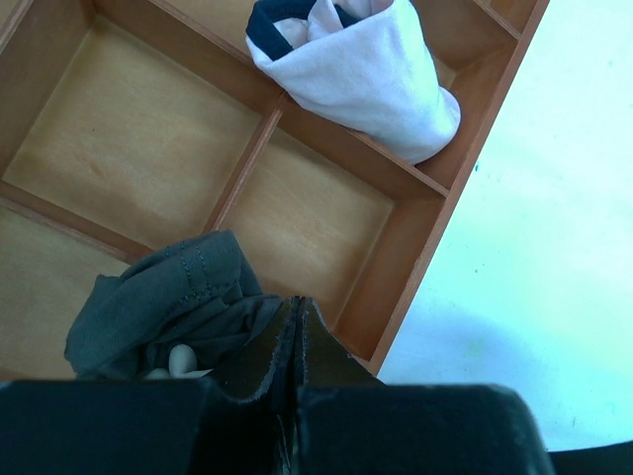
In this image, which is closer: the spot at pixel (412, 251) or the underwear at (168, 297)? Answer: the underwear at (168, 297)
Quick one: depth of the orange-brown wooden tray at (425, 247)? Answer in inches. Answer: 7.1 inches
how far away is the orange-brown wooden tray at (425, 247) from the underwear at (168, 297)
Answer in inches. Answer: 4.5 inches
